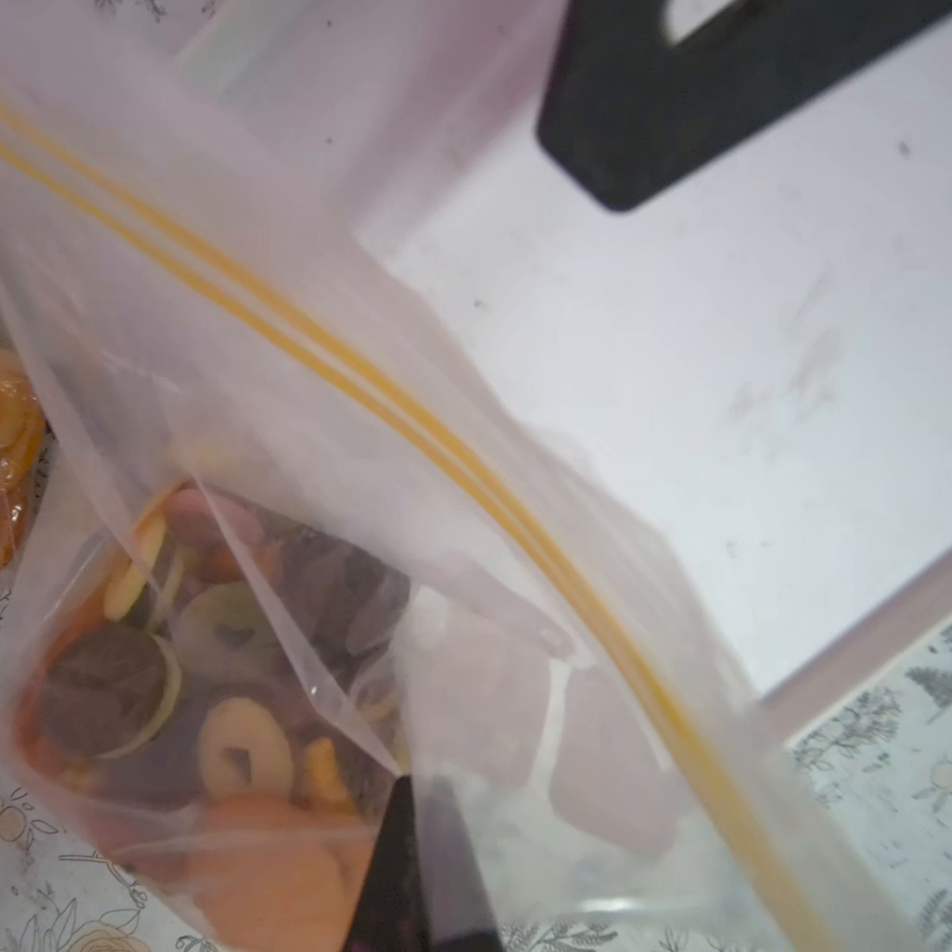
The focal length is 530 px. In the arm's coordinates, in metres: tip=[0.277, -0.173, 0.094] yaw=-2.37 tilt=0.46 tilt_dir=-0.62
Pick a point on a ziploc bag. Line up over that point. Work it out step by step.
Ziploc bag: at (380, 612)
Where the gripper would land: (450, 656)
Gap right in the picture ≈ -0.023 m
Gap up in the picture ≈ 0.014 m
Picture right, in the arm's axes = (cos(yaw), sin(yaw)) = (cos(-2.37), sin(-2.37)) = (-0.717, -0.697)
Picture up, in the arm's axes = (-sin(yaw), cos(yaw)) = (0.697, -0.717)
Move = gap right * picture right + gap up * picture up = -0.023 * (-0.717, -0.697) + 0.014 * (0.697, -0.717) = (0.026, 0.006) m
New position = tip + move = (0.277, -0.173) + (0.026, 0.006) = (0.303, -0.167) m
Length of the move = sqrt(0.026^2 + 0.006^2) = 0.027 m
Lined up before moving (within 0.02 m)? 0.027 >= 0.02, so no
